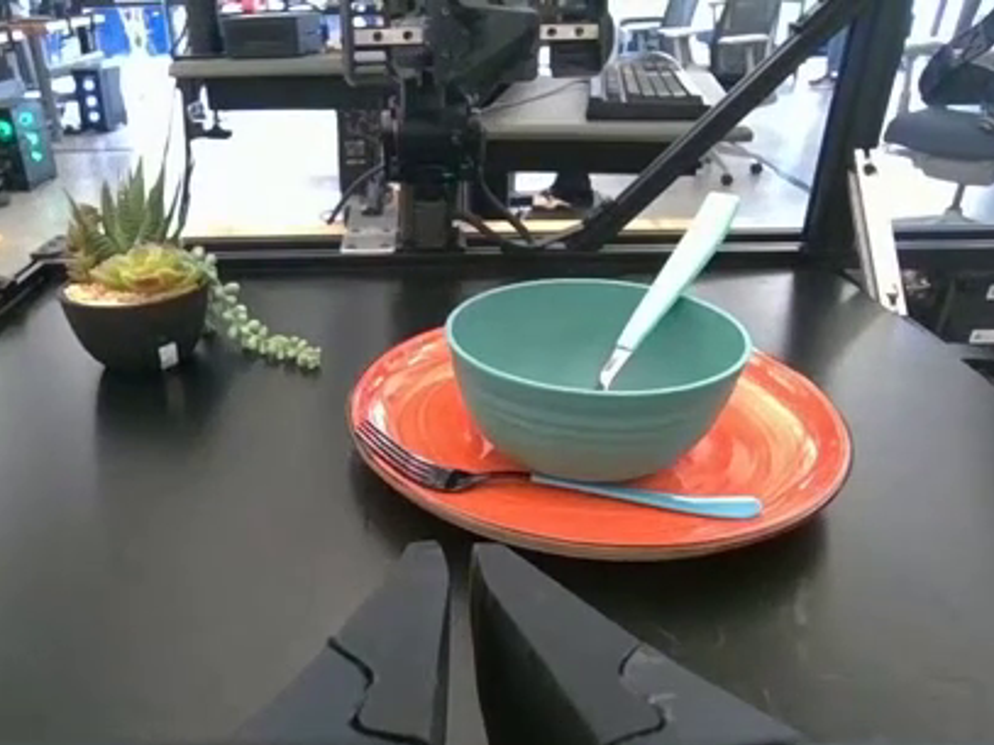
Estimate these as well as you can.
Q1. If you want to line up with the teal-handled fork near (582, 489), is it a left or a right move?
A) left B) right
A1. B

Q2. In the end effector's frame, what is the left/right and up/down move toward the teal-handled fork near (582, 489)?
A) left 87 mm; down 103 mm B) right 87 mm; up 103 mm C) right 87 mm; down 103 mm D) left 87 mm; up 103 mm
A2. C

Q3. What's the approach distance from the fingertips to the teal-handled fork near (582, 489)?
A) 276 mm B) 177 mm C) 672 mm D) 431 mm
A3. A

